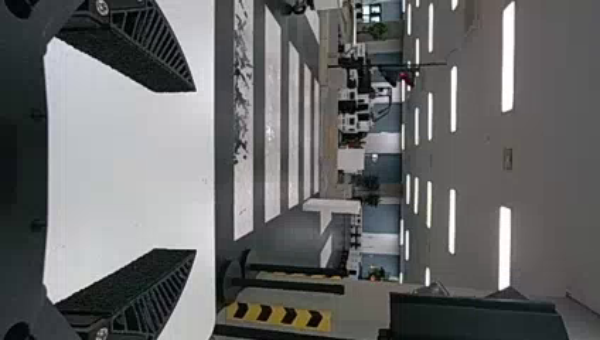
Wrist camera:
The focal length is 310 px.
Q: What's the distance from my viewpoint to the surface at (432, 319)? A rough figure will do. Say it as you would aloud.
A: One hundred forty-one centimetres.
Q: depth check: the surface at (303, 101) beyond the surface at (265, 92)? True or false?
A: True.
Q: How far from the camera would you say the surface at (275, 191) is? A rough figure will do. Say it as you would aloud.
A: Three hundred fifty-four centimetres.
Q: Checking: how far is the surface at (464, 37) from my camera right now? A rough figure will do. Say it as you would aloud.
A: Five hundred forty-one centimetres.
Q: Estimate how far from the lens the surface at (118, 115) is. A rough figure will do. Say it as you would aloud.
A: Forty centimetres.
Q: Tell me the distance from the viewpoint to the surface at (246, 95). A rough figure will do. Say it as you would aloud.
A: Two hundred seventy-one centimetres.
